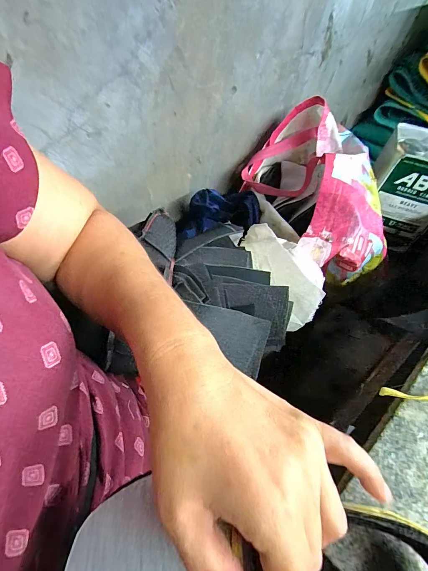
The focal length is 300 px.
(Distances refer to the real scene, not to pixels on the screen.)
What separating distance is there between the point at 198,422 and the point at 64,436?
13.2 cm

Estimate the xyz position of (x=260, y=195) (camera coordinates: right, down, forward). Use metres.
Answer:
(0.094, -0.180, 0.610)

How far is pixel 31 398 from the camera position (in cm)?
17.3

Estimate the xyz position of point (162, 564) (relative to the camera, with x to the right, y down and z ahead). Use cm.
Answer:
(-2.7, 14.5, 15.8)

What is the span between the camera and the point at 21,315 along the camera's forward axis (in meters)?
0.171

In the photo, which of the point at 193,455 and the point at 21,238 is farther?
the point at 21,238

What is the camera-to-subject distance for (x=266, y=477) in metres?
0.129

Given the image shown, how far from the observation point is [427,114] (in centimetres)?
75.0

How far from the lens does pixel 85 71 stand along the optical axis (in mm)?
359

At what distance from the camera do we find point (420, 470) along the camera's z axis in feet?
0.754

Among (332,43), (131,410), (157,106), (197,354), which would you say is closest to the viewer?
(197,354)

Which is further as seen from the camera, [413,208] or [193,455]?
[413,208]

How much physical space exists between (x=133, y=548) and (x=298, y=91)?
74.8 cm

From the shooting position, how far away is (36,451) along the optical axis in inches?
7.46

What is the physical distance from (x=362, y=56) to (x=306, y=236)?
513mm

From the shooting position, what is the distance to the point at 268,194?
611mm

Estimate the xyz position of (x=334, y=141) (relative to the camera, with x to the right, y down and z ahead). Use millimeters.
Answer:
(236, -282, 593)

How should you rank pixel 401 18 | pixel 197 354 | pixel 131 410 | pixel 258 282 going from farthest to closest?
pixel 401 18 > pixel 258 282 > pixel 131 410 > pixel 197 354

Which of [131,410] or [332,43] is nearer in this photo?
[131,410]

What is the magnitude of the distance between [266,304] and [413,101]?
0.787 m

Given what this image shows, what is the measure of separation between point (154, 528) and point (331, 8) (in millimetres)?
726

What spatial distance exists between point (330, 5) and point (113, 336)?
631 mm

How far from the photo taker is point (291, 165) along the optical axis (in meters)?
0.665
